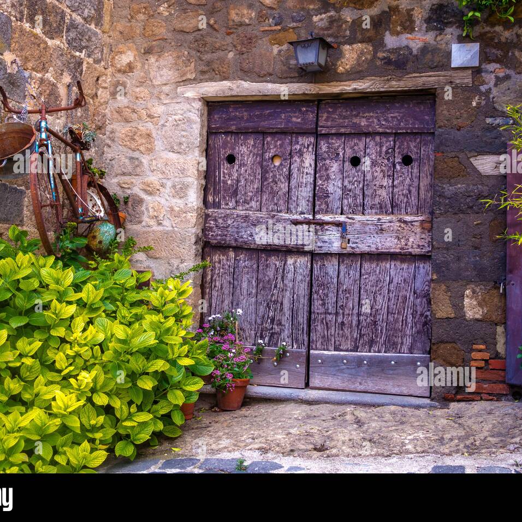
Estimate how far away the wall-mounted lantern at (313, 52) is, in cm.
402.3
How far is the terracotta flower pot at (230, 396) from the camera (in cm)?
406.6
